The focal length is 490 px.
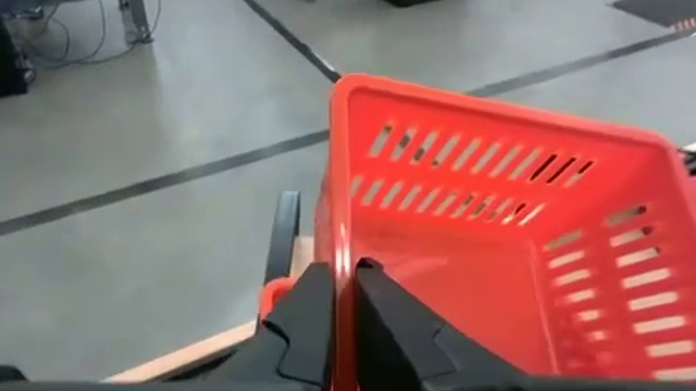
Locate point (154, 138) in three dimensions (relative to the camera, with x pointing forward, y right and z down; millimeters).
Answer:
(1982, -820, -245)

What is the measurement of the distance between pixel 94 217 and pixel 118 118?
641 mm

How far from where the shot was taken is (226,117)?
212.0 cm

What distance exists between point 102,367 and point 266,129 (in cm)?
117.1

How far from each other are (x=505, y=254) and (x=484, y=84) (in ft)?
7.527

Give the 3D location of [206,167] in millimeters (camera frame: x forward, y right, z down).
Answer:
(1849, -553, -108)

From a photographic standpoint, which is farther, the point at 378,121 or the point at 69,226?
the point at 69,226

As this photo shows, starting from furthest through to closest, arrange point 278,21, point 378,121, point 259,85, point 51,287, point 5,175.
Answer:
point 278,21 > point 259,85 > point 5,175 > point 51,287 > point 378,121

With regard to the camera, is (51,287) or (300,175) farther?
(300,175)

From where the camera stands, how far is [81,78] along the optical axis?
2326 mm

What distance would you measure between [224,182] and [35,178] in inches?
29.27

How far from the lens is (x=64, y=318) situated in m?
1.310

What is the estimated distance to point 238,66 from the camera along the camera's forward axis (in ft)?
8.127

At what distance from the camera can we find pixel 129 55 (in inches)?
99.05

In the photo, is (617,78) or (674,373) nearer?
(674,373)

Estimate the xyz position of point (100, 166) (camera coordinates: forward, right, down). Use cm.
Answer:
(183.0, -98.0, -11.7)

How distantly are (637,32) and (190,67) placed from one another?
8.056 feet

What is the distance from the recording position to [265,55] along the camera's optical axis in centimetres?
257.3

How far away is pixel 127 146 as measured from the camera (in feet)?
6.330

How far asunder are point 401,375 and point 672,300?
14.8 centimetres

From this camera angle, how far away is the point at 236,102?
222.0cm

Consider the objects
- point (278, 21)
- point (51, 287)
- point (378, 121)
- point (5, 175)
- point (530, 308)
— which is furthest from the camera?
point (278, 21)

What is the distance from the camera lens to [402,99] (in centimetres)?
16.0
